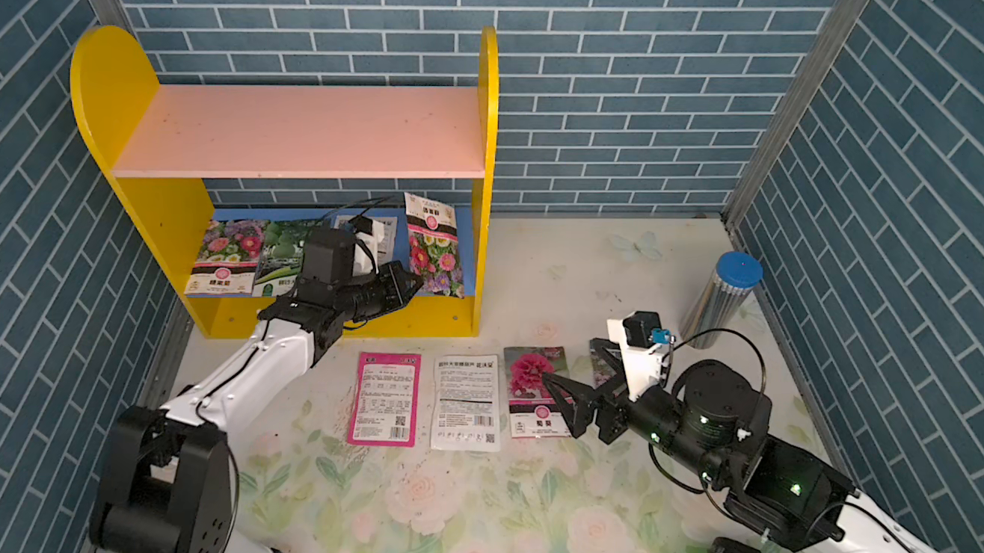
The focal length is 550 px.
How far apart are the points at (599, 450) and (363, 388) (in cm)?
40.9
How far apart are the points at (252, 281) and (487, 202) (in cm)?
43.4
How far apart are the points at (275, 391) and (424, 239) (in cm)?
40.5
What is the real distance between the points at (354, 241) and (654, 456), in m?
0.437
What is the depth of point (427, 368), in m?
1.000
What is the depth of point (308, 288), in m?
0.683
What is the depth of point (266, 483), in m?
0.863
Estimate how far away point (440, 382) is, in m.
0.968
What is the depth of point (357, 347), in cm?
102.3
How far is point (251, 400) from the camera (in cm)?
52.4
